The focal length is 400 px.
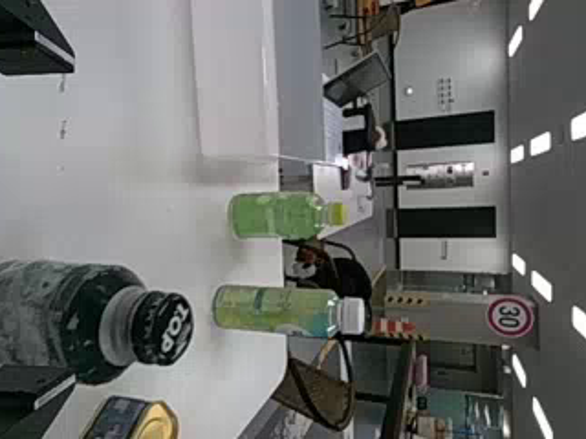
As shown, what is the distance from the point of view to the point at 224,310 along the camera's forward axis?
0.465 meters

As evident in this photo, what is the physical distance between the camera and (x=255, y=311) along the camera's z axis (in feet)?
1.491

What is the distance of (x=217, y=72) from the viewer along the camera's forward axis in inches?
16.97

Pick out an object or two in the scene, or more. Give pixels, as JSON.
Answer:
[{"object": "bottle", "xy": [48, 315]}]

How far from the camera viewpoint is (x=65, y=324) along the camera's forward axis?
18.6 cm

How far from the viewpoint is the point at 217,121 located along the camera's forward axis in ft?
1.442

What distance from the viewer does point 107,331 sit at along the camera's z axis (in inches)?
7.54

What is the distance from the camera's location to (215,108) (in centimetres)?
43.8
